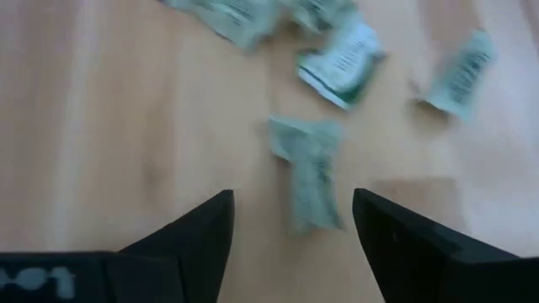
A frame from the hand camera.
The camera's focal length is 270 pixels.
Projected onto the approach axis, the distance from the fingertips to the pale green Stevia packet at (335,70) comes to 1.6 inches.
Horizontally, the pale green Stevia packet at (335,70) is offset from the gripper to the right.
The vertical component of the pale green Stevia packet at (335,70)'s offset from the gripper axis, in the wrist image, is 1.9 inches up.
